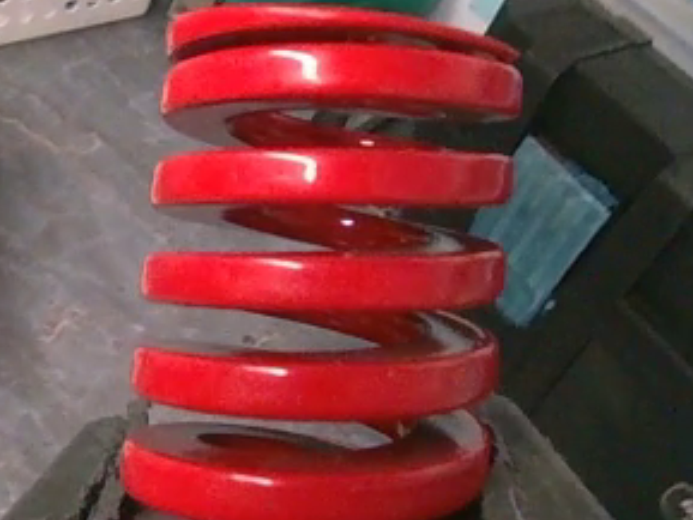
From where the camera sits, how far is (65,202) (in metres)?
0.45

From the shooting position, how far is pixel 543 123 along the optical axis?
363mm

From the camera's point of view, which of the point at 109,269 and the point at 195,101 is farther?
the point at 109,269

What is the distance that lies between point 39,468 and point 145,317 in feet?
0.28

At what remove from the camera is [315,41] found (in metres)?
0.08

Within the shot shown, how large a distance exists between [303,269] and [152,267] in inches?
0.59

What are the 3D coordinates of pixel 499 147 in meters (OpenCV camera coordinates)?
(0.060, -0.045, 0.373)

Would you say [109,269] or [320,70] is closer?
[320,70]

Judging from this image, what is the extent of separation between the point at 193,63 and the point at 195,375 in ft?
0.09

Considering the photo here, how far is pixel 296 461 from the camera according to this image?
7.4cm

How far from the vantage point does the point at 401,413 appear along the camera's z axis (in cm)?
7.6

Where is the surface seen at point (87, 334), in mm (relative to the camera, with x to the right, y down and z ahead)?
(-114, 32, 409)

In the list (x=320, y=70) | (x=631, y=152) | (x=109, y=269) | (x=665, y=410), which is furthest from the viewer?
(x=109, y=269)

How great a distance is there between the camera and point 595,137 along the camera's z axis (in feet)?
1.14

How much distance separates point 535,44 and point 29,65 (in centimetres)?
29.5

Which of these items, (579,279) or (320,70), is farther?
(579,279)

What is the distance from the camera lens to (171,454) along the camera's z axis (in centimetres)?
7.4

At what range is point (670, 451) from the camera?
1.211 feet

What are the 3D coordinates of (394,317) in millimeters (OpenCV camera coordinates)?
(4, 5, 86)

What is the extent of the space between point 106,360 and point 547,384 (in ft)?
0.62

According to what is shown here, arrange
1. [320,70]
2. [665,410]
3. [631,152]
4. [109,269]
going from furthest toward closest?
[109,269] > [665,410] > [631,152] > [320,70]

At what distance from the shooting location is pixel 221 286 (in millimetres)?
76
